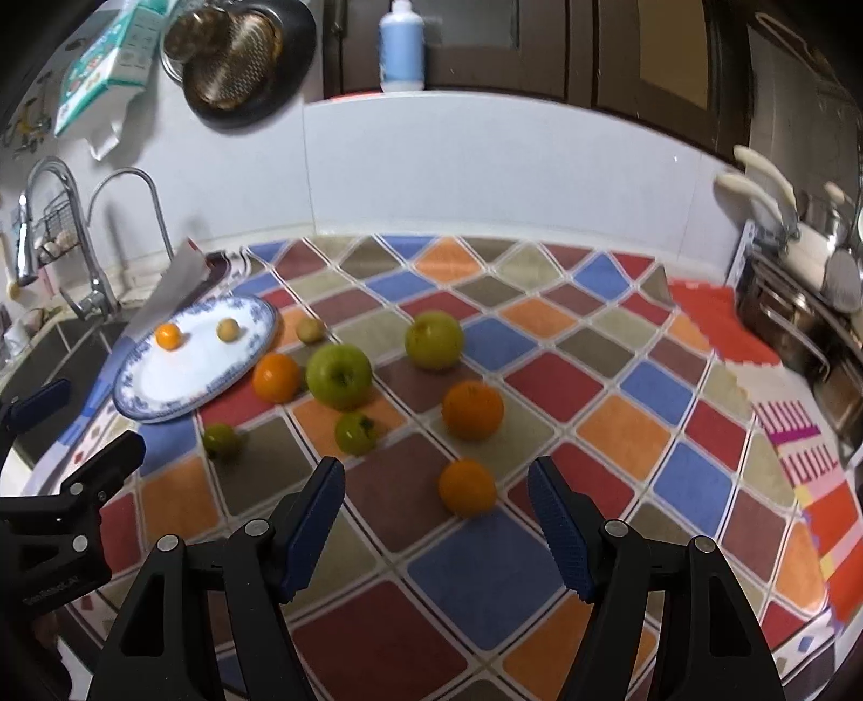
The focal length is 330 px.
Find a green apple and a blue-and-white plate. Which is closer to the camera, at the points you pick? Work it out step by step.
Green apple: at (337, 371), depth ~ 22.4 cm
Blue-and-white plate: at (157, 385), depth ~ 25.6 cm
Depths: 22.4 < 25.6
Answer: green apple
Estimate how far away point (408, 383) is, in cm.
27.0
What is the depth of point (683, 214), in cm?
37.8
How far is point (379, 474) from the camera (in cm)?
20.6
